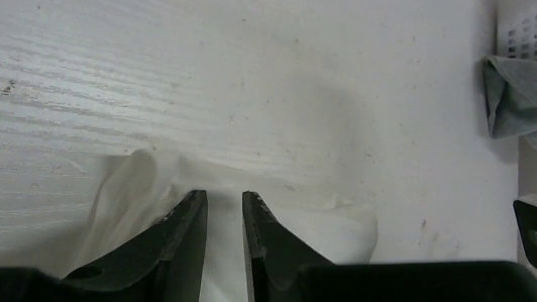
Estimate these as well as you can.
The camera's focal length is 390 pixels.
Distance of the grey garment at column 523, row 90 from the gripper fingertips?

43 cm

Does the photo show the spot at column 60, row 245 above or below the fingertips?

below

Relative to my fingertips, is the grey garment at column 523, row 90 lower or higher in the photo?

higher

